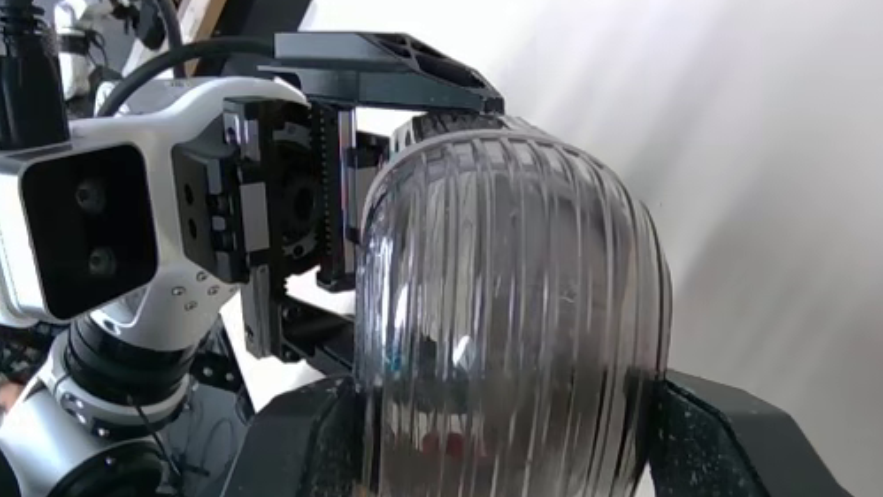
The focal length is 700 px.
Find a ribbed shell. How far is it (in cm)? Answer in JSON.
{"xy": [503, 377], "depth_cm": 8.5}
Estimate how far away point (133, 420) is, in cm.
33.3
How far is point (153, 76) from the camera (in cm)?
23.7
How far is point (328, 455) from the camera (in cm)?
7.9
